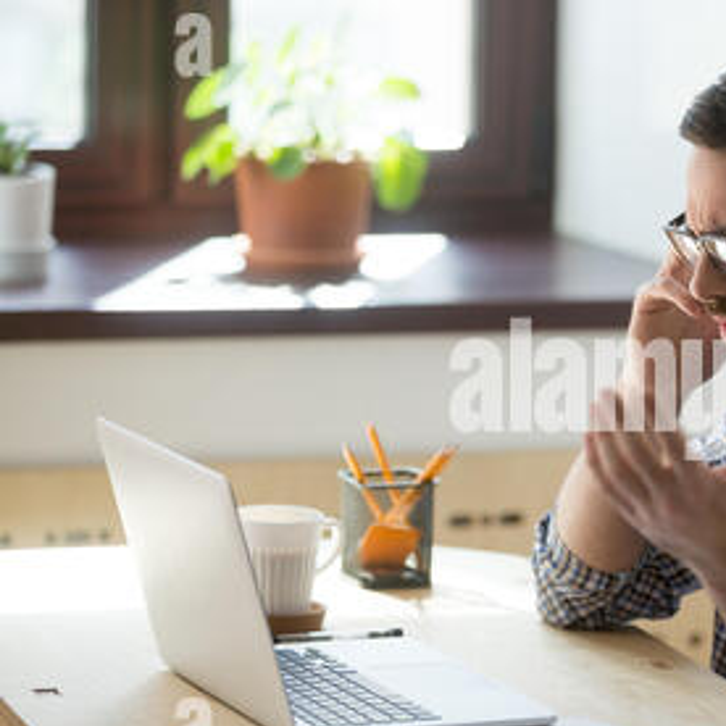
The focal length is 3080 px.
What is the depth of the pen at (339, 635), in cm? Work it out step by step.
Opposite edges: (275, 638), (404, 632)
Real span across the view: about 9.8 cm
Span in the image = sqrt((404 - 275)^2 + (638 - 632)^2) = 129 px
Depth = focal length * real span / span in the image = 3080 * 9.8 / 129 = 234.0 cm
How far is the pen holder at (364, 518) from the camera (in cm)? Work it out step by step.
Opposite edges: (396, 467), (397, 589)
Real span across the view: about 10.0 cm
Span in the image = sqrt((397 - 396)^2 + (589 - 467)^2) = 122 px
Depth = focal length * real span / span in the image = 3080 * 10.0 / 122 = 252.5 cm
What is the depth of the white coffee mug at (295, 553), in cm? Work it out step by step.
Opposite edges: (289, 504), (289, 615)
Real span across the view: about 8.5 cm
Span in the image = 615 - 504 = 111 px
Depth = focal length * real span / span in the image = 3080 * 8.5 / 111 = 235.9 cm
